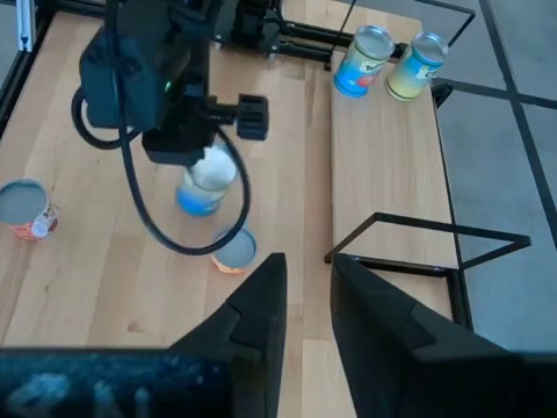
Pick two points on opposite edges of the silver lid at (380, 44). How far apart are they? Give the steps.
True span ~ 6.5 cm
Endpoints: (357, 32), (393, 51)
Span in pixels = sqrt((393 - 357)**2 + (51 - 32)**2) = 41 px
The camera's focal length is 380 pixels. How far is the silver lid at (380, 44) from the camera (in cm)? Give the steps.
Depth = focal length * true span / span in pixels = 380 * 6.5 / 41 = 60.2 cm
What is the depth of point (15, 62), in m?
0.615
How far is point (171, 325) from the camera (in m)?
0.497
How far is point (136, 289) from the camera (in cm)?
50.8
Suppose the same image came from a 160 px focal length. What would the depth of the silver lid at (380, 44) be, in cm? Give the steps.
Depth = focal length * true span / span in pixels = 160 * 6.5 / 41 = 25.4 cm
